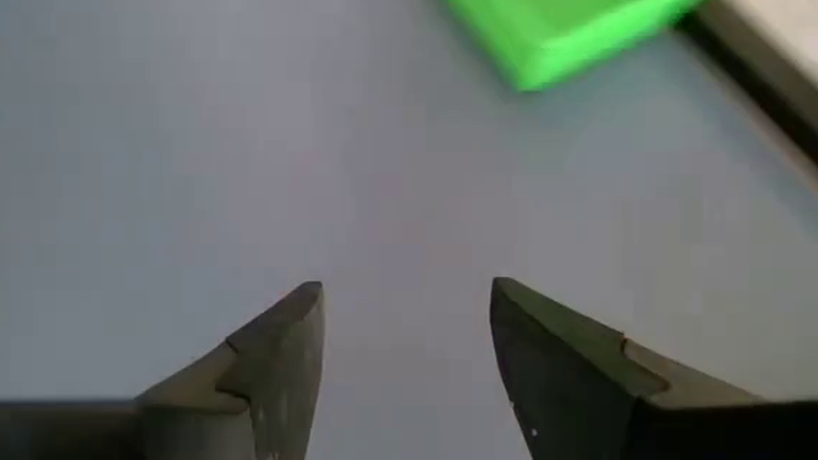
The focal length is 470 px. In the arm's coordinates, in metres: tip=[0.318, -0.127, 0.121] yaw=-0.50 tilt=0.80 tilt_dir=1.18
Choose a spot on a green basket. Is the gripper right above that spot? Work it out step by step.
Green basket: at (573, 9)
Going straight down, the gripper lands at: (408, 375)
Error right in the image: about 0.109 m
Error up in the image: about 0.211 m
Image right, in the arm's axes = (cos(yaw), sin(yaw)) = (cos(-0.50), sin(-0.50)) = (0.878, -0.479)
Image up, in the arm's axes = (-sin(yaw), cos(yaw)) = (0.479, 0.878)
Move = error right * image right + error up * image up = 0.109 * (0.878, -0.479) + 0.211 * (0.479, 0.878) = (0.197, 0.133) m
New position = tip + move = (0.318, -0.127) + (0.197, 0.133) = (0.515, 0.006) m
Distance to move = sqrt(0.197^2 + 0.133^2) = 0.238 m
Lined up (within 0.02 m)? 0.238 >= 0.02, so no
